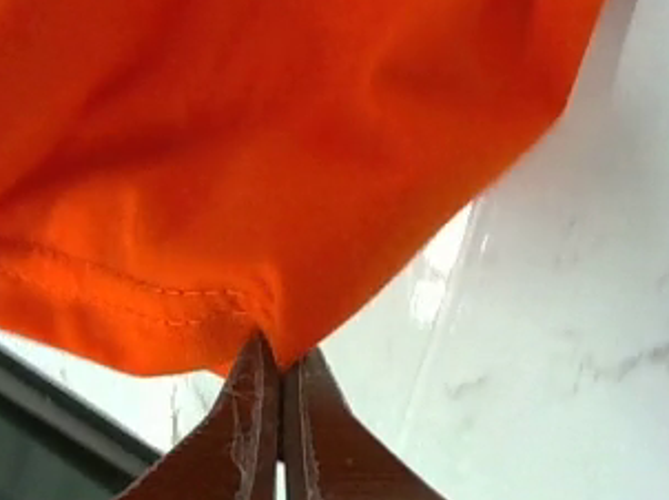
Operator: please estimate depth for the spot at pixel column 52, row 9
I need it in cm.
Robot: It's 18.2 centimeters away.
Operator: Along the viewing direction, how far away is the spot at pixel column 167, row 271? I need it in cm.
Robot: The depth is 16.9 centimeters.
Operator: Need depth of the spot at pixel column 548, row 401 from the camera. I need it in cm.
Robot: It's 22.1 centimeters away.
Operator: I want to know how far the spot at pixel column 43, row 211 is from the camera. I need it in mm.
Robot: I'd say 180 millimeters.
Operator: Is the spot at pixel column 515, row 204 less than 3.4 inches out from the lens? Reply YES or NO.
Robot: NO.
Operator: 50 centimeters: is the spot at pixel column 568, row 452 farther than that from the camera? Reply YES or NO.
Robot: NO.
